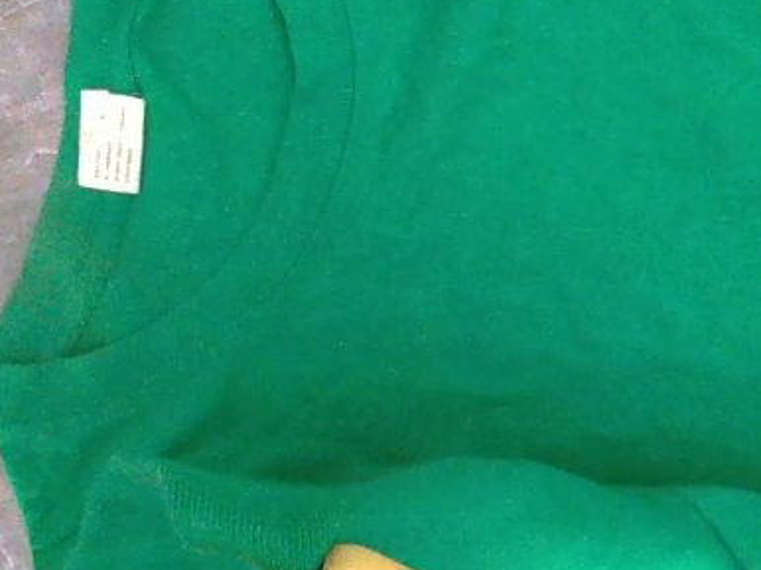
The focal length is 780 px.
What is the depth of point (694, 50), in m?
0.250
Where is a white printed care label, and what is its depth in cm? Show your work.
Pixel: (111, 119)
Edges: (107, 190), (114, 94)
Size in pixels = √((114 - 107)² + (190 - 94)²) = 96 px
Real size ≈ 3.1 cm
Depth = focal length · real size / size in pixels = 780 · 3.1 / 96 = 25.2 cm
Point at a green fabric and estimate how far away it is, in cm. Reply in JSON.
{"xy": [519, 275], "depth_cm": 25.5}
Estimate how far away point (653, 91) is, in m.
0.251
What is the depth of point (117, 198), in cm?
25.3
